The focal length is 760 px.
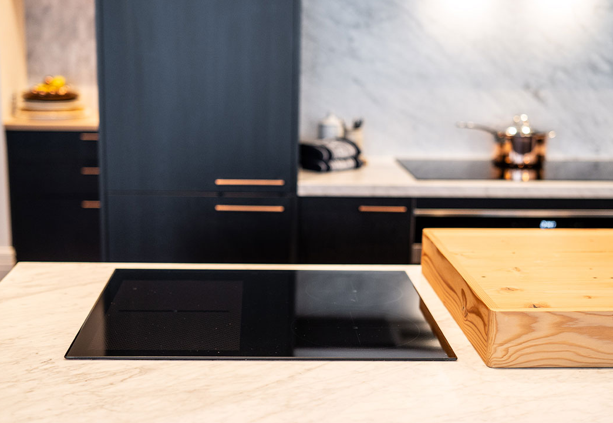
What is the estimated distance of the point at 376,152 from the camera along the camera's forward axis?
11.5ft

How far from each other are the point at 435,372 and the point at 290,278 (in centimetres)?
51

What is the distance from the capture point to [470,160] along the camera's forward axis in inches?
136

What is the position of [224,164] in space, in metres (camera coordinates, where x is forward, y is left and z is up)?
(2.90, 0.31, 0.18)

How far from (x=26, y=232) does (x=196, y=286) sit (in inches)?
106

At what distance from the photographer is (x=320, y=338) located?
1.32 meters

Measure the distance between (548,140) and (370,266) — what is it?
2.08 meters

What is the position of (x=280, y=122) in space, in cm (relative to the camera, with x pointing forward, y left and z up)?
(288, 10, 33)

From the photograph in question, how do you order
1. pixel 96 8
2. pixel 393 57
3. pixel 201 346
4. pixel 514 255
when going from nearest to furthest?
pixel 201 346 → pixel 514 255 → pixel 96 8 → pixel 393 57

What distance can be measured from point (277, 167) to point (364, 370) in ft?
5.77

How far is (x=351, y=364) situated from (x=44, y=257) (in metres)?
3.13

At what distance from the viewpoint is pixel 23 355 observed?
1.23 metres

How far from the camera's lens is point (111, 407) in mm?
1070

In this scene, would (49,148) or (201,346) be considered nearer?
(201,346)

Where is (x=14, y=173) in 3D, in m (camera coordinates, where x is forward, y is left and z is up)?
(3.88, 1.49, 0.19)

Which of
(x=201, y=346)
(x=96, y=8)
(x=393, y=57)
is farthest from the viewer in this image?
(x=393, y=57)

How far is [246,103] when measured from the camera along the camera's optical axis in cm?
286

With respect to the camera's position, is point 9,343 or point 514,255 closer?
point 9,343

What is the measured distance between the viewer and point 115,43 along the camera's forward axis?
2.80 m

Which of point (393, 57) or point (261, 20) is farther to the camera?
point (393, 57)

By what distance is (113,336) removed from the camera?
1.30 meters

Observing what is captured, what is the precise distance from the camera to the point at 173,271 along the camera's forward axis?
1688 millimetres

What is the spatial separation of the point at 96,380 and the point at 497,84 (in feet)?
9.01
